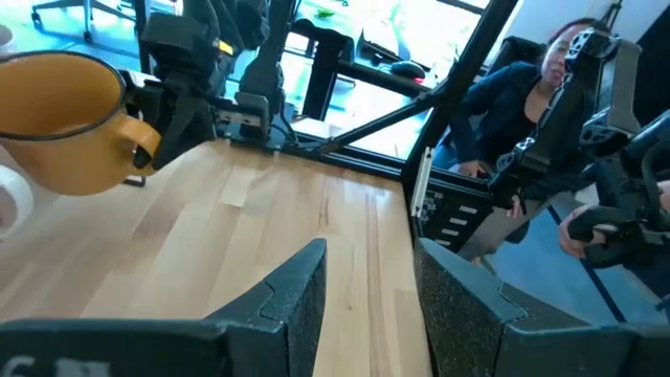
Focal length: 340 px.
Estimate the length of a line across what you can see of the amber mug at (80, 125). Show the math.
True size ≈ 13.3 cm
Edge pixels: (80, 53), (80, 194)
Size in the image = 194 - 53 = 141 px
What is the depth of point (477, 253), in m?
1.376
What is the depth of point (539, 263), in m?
2.124
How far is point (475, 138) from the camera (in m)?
1.485
